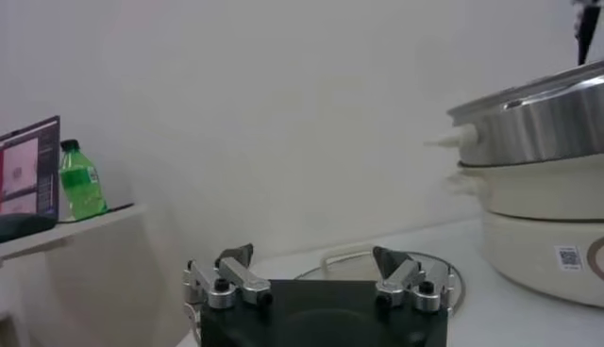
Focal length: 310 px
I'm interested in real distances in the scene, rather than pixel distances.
I'd like to know the distance between the point at (400, 204) and the point at (138, 278). A rough figure will do. -> 73 cm
Between the point at (559, 237) and the point at (56, 43), what's closest to the camera? -> The point at (559, 237)
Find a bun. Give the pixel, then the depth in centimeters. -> Not in this picture
So how far is the steamer wall at pixel (538, 123) from the point at (579, 189)? A rough figure will do. -> 7 cm
Point to the green bottle, then give the depth in centimeters. -> (82, 178), 62 cm
